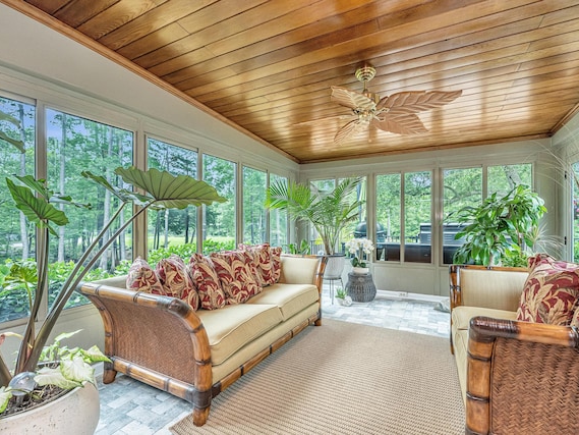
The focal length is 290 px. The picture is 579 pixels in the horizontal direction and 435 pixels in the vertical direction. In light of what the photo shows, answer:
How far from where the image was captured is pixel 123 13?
1.72 metres

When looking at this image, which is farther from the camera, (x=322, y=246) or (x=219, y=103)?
(x=322, y=246)

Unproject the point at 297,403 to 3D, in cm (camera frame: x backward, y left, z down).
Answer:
(-187, -5, 120)

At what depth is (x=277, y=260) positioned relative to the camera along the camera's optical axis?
10.8ft

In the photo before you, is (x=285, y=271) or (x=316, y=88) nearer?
(x=316, y=88)

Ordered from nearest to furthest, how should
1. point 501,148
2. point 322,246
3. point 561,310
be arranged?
1. point 561,310
2. point 501,148
3. point 322,246

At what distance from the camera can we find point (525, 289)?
1.68 metres

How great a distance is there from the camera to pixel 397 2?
5.27 feet

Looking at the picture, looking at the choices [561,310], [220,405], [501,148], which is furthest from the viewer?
[501,148]

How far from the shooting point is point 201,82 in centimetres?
256

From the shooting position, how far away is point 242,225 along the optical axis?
4011 millimetres

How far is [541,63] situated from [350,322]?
9.60ft

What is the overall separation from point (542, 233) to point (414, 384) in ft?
11.0

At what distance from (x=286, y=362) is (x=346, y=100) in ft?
6.98

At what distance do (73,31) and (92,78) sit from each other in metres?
0.31

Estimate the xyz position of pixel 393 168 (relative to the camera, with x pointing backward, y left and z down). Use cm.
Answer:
(-483, -173, -81)

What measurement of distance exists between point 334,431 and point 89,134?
275 centimetres

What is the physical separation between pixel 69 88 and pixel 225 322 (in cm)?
205

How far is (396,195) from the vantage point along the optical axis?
483 cm

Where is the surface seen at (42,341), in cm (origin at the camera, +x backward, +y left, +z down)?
(-125, 108, 54)

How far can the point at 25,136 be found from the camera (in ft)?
6.42

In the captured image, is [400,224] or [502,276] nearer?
[502,276]

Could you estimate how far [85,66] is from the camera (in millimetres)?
2060
